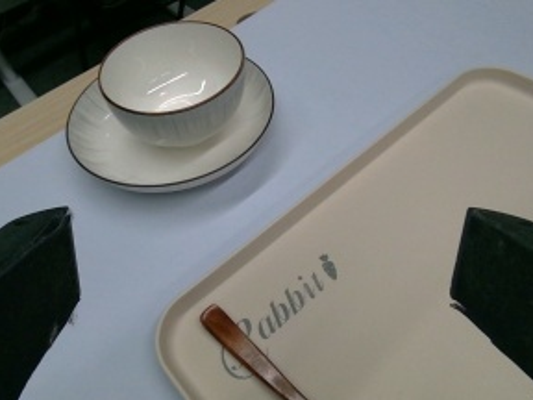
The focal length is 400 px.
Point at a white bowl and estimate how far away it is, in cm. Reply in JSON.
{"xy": [169, 75], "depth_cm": 34.8}
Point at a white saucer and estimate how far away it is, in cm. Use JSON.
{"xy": [148, 169], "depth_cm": 33.8}
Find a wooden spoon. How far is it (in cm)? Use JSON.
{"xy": [219, 325], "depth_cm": 25.5}
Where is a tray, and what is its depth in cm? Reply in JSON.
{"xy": [506, 147], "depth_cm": 31.8}
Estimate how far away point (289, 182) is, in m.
0.32
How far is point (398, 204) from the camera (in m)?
0.30
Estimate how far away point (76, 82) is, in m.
0.47
